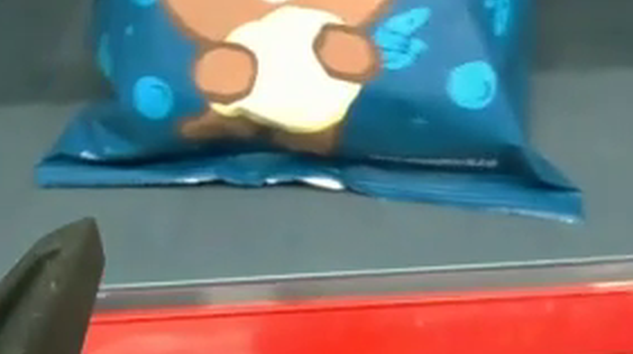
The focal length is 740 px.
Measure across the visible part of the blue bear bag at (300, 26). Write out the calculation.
True size ≈ 17.5 cm
Opposite edges: (94, 13), (531, 41)
Size in pixels = sqrt((531 - 94)^2 + (41 - 13)^2) = 438 px
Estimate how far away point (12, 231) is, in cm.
28.6
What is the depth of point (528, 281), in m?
0.260
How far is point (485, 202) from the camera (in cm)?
28.2
